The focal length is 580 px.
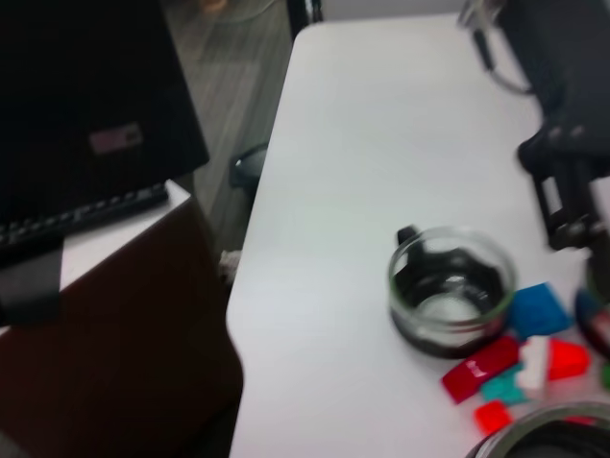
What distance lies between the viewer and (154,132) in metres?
0.600

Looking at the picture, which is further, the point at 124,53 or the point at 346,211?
the point at 124,53

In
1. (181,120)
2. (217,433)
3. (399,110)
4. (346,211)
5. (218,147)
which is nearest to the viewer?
(346,211)

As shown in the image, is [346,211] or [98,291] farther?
[98,291]

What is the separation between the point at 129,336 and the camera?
0.780 meters

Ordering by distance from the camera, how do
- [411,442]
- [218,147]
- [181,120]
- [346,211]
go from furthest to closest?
[218,147] → [181,120] → [346,211] → [411,442]

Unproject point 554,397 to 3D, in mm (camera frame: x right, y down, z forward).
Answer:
(140, 95, 327)

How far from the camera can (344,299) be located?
0.391 metres

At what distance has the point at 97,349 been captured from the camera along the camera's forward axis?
29.67 inches

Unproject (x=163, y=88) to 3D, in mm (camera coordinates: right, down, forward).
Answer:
(-138, -137, 574)

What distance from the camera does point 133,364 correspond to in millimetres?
819

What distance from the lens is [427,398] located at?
13.35 inches

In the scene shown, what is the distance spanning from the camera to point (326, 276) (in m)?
0.405

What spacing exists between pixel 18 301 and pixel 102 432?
0.301m

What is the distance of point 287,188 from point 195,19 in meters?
1.826

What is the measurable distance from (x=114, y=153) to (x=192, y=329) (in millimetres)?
356

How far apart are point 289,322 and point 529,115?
267 mm

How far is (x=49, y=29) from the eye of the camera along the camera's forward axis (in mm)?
492

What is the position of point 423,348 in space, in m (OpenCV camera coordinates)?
(0.071, 0.072, 0.351)

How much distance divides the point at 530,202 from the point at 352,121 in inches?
6.61

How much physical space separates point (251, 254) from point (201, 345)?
521mm

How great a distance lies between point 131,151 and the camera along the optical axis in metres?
0.604

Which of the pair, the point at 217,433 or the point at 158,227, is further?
the point at 217,433
